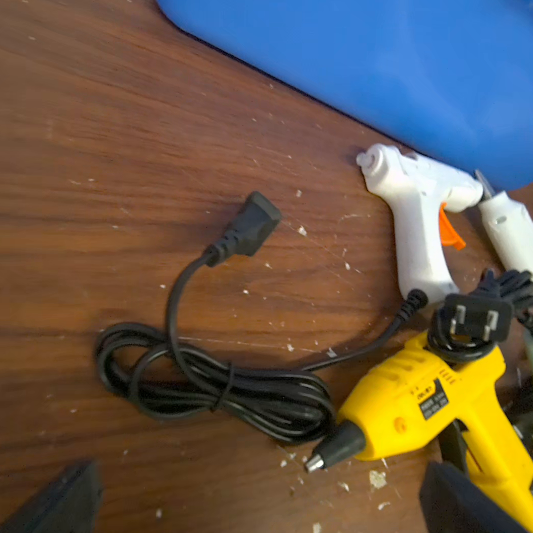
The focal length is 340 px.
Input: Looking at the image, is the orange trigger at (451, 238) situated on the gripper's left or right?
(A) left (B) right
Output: B
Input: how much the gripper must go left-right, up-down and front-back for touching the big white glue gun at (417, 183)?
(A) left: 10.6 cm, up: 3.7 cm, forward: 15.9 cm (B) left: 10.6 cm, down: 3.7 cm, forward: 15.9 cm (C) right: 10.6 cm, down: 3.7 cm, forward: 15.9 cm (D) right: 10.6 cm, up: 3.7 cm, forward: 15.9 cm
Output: D
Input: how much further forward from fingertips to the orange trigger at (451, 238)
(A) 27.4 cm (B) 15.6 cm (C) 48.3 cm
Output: B
